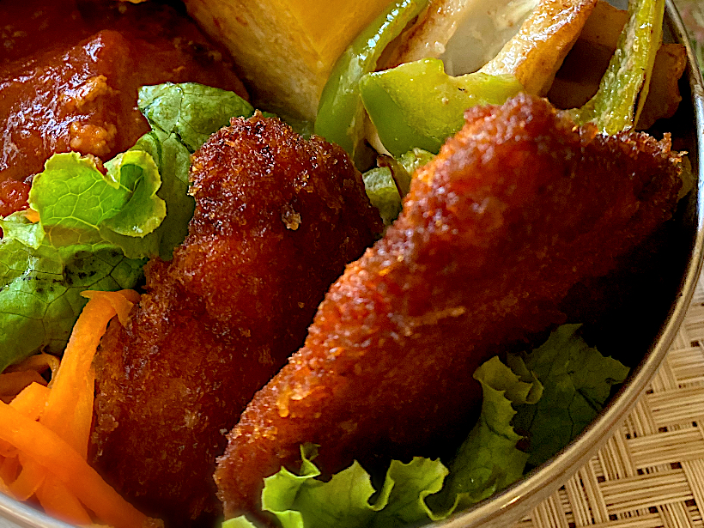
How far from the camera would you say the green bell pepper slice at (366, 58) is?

About 30.4 centimeters from the camera.

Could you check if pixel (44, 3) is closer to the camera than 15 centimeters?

Nope.

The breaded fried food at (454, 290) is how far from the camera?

Close to 25.1 centimeters.

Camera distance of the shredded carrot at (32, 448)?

About 27.5 centimeters.

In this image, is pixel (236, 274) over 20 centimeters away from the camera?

Yep.

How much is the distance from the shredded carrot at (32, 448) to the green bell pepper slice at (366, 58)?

approx 8.2 centimeters

